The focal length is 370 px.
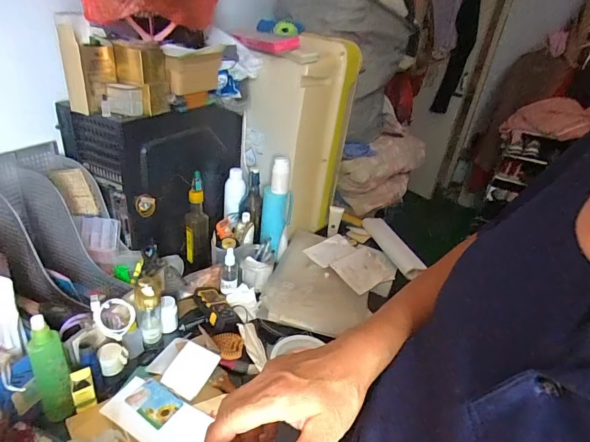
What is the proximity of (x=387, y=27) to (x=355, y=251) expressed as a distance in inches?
30.00

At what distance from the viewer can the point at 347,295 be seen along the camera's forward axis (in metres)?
0.860

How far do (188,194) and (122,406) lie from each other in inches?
18.17

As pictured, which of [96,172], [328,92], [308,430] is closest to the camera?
[308,430]

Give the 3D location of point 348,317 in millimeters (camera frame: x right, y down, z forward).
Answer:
(121, 217, 821)

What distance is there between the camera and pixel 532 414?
183 millimetres

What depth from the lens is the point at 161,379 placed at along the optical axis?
647mm

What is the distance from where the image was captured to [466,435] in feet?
0.711

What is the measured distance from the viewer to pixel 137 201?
77.9 cm

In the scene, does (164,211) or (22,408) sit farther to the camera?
(164,211)

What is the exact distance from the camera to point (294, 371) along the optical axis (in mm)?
328

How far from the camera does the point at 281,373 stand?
12.82 inches

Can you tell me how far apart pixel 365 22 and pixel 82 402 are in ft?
3.803

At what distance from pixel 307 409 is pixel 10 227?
67.6cm

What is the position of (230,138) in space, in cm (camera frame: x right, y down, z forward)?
(-17.4, -22.5, 99.1)

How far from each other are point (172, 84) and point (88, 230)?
361mm

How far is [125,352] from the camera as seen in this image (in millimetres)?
668

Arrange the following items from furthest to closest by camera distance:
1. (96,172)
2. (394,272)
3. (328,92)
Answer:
(394,272) > (328,92) > (96,172)

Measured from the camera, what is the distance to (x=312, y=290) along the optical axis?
33.77 inches

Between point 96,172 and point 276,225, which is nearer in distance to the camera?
point 96,172

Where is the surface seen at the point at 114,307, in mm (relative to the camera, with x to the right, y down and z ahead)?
(-333, 159, 675)

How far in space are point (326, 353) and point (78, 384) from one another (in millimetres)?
470

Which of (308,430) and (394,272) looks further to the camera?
(394,272)
